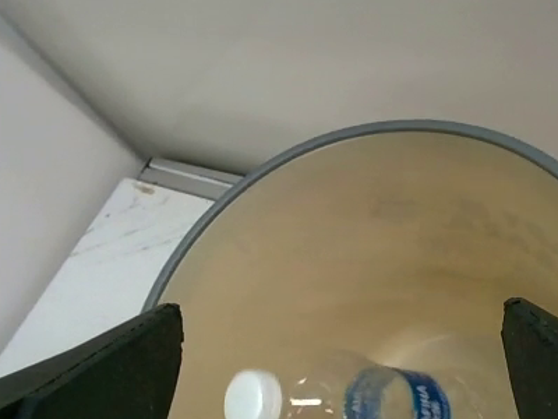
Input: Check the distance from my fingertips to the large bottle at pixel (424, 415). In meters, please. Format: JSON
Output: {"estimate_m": 0.222}
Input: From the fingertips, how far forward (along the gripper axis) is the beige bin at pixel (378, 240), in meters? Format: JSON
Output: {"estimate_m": 0.153}
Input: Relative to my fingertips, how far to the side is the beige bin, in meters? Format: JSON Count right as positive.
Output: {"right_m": 0.017}
